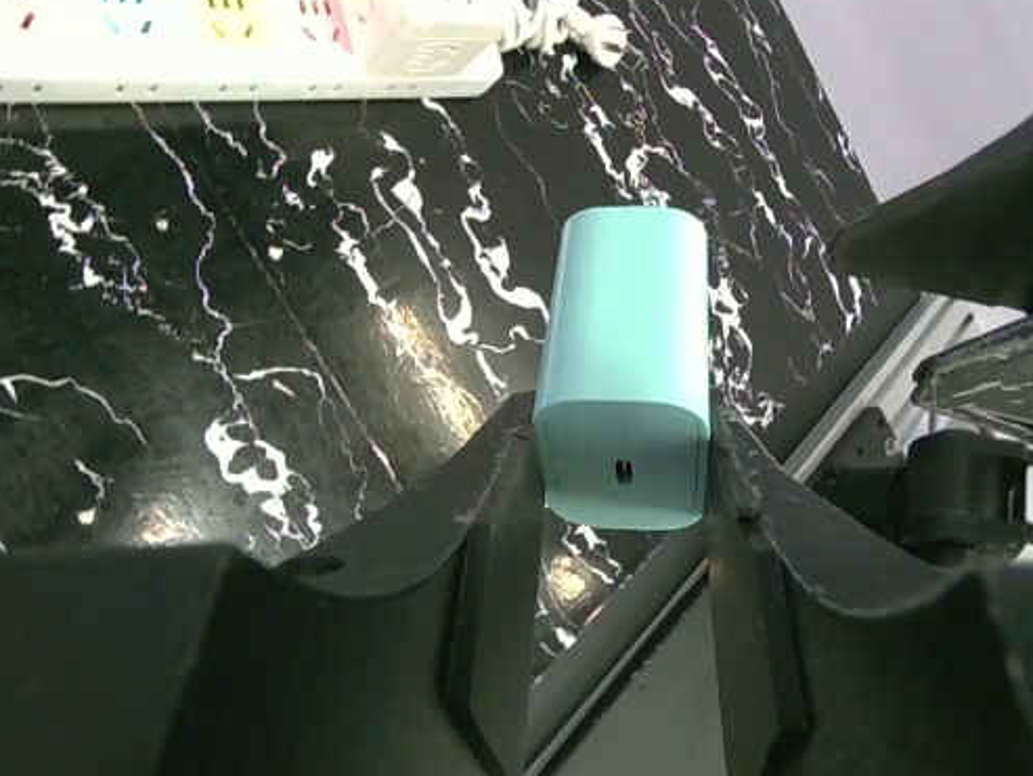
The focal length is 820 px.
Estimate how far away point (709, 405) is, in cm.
13.5
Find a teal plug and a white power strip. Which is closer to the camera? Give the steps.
Teal plug: pixel (623, 389), depth ≈ 12.2 cm
White power strip: pixel (101, 3), depth ≈ 33.4 cm
Compare the depths: 12.2 < 33.4
Answer: teal plug
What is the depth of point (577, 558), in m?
0.462
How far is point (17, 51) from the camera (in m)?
0.312
